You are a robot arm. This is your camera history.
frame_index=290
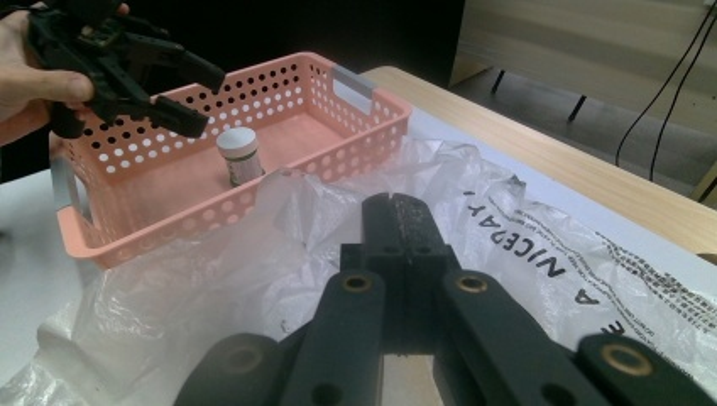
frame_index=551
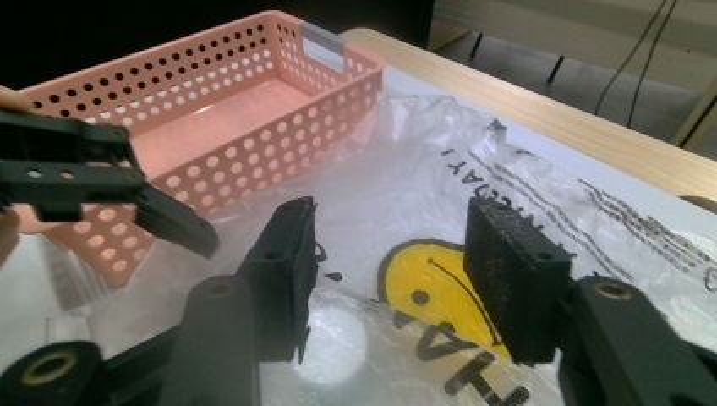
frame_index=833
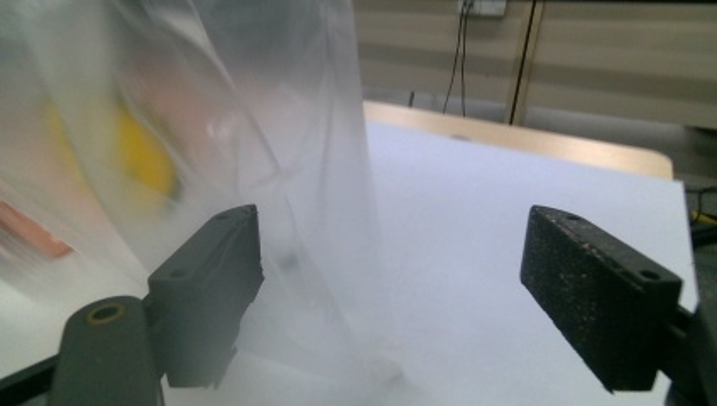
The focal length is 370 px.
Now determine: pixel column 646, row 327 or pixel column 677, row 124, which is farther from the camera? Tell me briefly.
Pixel column 677, row 124 is deeper.
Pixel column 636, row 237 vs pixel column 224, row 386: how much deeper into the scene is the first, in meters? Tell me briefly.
0.073 metres farther.
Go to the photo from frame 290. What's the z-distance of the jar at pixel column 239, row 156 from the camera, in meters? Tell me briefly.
0.373 metres.
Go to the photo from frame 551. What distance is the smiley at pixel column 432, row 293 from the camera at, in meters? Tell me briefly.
Maybe 0.252 metres.
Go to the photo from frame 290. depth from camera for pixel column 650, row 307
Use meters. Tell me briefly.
Around 0.238 metres.
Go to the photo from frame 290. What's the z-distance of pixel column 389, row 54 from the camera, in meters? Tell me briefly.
1.177 metres from the camera.
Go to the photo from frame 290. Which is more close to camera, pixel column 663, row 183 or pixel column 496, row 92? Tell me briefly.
That's pixel column 663, row 183.
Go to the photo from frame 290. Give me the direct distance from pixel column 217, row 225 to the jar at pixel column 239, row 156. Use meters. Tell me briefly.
roughly 0.113 metres
